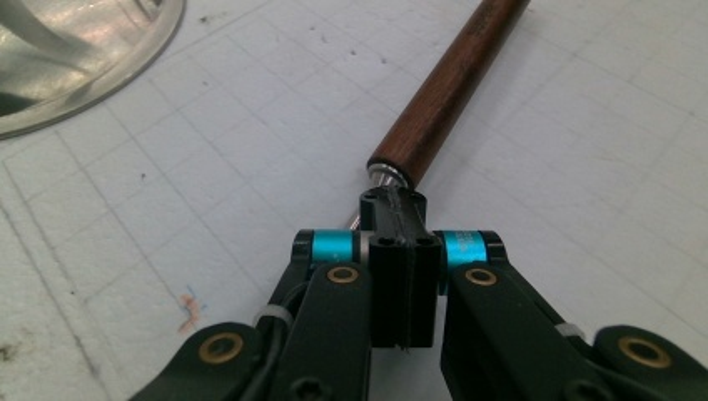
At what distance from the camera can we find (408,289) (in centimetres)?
7.3

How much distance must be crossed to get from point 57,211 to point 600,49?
0.216 m

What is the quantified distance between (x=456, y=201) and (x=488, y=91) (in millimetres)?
55

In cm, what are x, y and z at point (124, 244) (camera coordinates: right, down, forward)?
(-6.9, 1.4, 10.8)

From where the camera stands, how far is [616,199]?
0.115m

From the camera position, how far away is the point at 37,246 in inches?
4.25

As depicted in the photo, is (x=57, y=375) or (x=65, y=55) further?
(x=65, y=55)

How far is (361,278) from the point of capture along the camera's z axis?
0.065m

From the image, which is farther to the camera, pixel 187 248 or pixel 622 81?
pixel 622 81

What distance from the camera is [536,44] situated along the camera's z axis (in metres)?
0.156

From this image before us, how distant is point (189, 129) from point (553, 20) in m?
0.167

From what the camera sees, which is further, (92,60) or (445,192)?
(92,60)

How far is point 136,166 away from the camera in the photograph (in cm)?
12.5

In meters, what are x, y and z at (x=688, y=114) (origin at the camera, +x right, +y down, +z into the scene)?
(0.125, -0.032, 0.134)

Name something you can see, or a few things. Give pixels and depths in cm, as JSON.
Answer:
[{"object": "stick", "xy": [448, 89], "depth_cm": 11.6}]

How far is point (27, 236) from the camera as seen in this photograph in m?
0.110

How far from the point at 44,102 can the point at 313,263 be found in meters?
0.136

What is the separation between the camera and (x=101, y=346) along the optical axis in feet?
0.304
